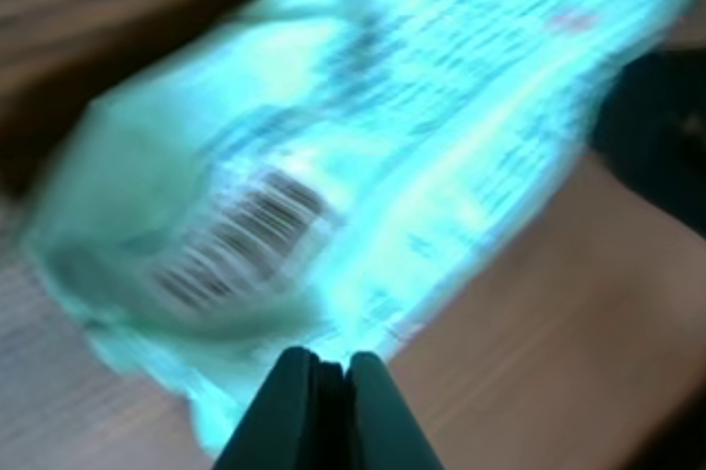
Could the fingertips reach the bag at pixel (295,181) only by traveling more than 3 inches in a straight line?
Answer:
no
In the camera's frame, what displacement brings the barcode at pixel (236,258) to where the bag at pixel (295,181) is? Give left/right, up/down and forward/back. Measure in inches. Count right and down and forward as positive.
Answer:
+0.3, -0.4, +0.0
